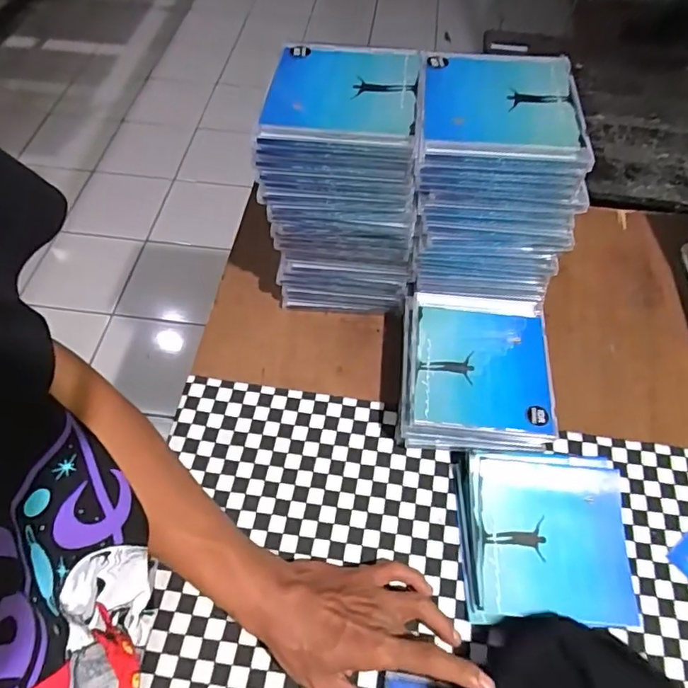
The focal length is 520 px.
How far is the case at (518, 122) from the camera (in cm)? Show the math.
Opposite edges: (422, 124), (585, 123)
Real size ≈ 13.2 cm
Size in the image = √((585 - 422)² + (124 - 123)²) = 163 px
Depth = focal length × real size / size in the image = 520 × 13.2 / 163 = 42.1 cm
